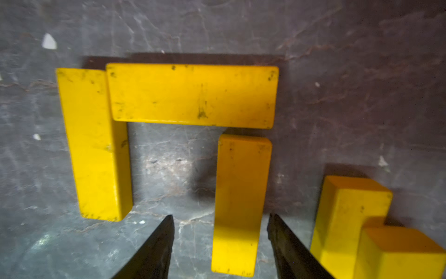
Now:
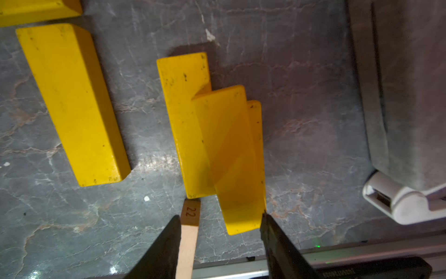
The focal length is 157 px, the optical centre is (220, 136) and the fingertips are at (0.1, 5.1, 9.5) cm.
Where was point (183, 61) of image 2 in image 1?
[366, 196]
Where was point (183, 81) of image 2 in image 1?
[358, 212]
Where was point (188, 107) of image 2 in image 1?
[352, 233]
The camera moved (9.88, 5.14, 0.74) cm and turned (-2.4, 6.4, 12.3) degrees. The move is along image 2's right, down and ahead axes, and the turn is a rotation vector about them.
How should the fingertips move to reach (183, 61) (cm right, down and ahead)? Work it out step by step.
In image 1: (366, 196)
Lens distortion: small
Without the rotation = (366, 196) rotated by (2.4, -6.4, -12.3) degrees = (343, 156)
Parallax in x = 343 - 183 = 160 px
Pixels from centre = 343 - 220 = 123 px
Depth = (focal length * move right - pixels from centre * move ahead) / parallax = (157 * 9.88 - 123 * 0.74) / 160 = (1551.16 - 91.02) / 160 = 1460.14 / 160 = 9.1 cm
Right of the camera ≈ -2.1 cm
Down from the camera ≈ -4.1 cm
From the fingertips = (right, down, depth) - fingertips = (-2.1, -4.1, 9.1) - (0.1, 5.1, 9.5) = (-2.2, -9.2, -0.4) cm
Between the fingers? no
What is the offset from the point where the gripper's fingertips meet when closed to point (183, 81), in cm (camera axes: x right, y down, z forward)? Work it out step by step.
In image 1: (358, 212)
Lens distortion: small
Without the rotation = (358, 212) rotated by (2.4, -6.4, -12.3) degrees = (339, 172)
Parallax in x = 339 - 183 = 156 px
Pixels from centre = 339 - 220 = 119 px
Depth = (focal length * move right - pixels from centre * move ahead) / parallax = (157 * 9.88 - 119 * 0.74) / 156 = (1551.16 - 88.06) / 156 = 1463.1 / 156 = 9.4 cm
Right of the camera ≈ -2.2 cm
Down from the camera ≈ -3.1 cm
From the fingertips = (right, down, depth) - fingertips = (-2.2, -3.1, 9.4) - (0.1, 5.1, 9.5) = (-2.3, -8.2, -0.1) cm
Between the fingers? no
